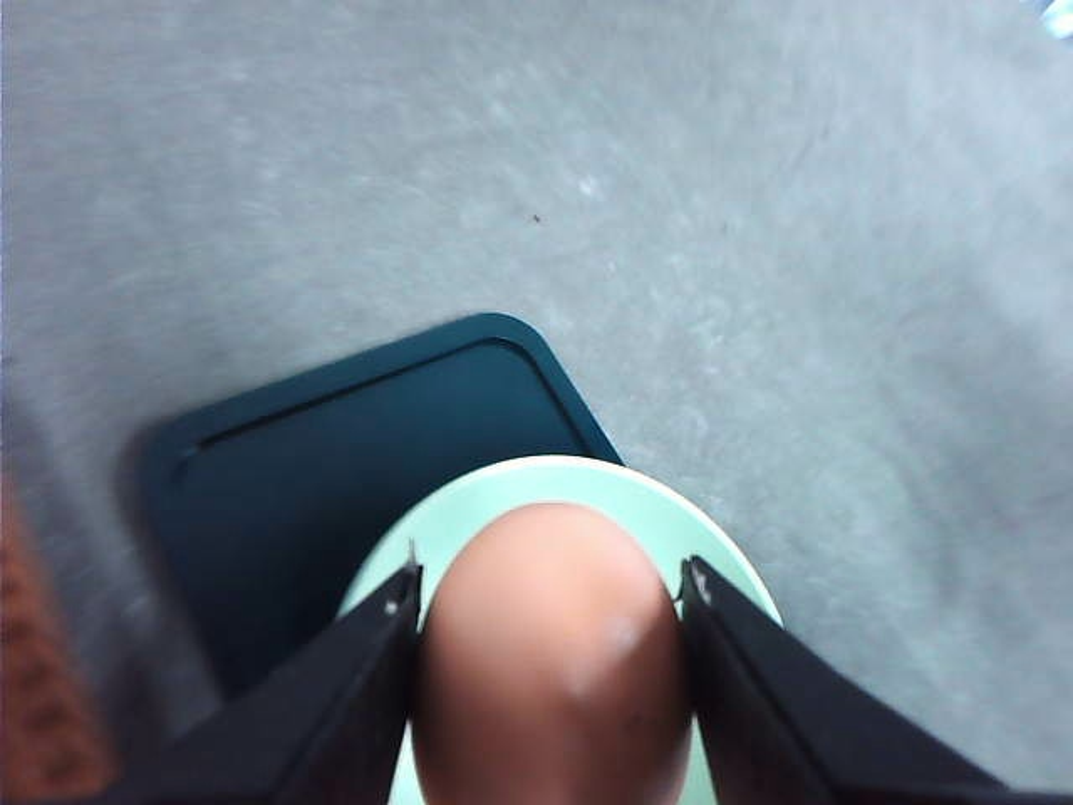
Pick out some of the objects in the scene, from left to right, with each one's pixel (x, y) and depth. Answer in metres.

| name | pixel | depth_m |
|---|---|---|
| brown object | [54, 743] | 0.179 |
| dark blue tray | [262, 505] | 0.266 |
| light green plate | [671, 529] | 0.248 |

